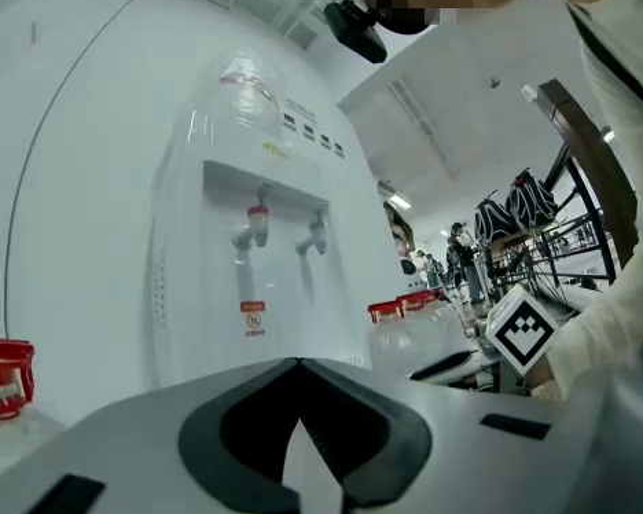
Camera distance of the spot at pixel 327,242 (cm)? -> 38.7cm
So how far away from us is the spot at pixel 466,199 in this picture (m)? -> 5.642m
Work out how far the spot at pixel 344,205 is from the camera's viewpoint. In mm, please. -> 1066mm
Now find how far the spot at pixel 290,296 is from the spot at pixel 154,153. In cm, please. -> 54.4cm
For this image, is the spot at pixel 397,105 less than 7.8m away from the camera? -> yes
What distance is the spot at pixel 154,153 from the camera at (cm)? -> 42.3cm
